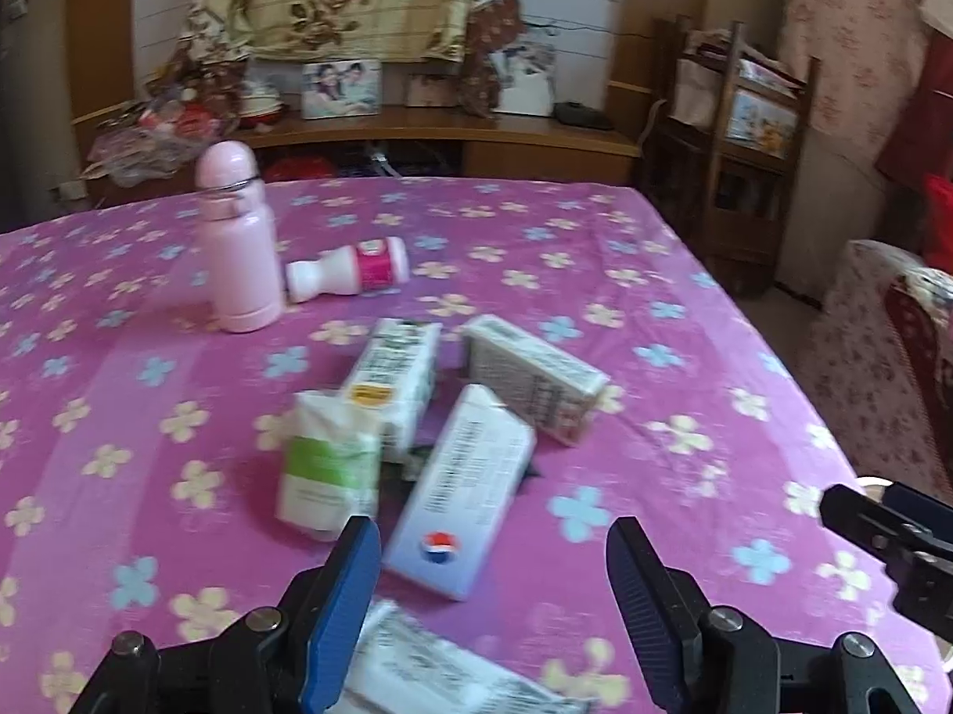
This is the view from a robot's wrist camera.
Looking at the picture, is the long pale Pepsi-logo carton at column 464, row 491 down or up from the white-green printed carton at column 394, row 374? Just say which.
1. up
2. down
2
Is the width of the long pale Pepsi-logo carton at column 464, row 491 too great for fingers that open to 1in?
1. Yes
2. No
1
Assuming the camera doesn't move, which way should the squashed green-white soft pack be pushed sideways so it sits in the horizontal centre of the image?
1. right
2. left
1
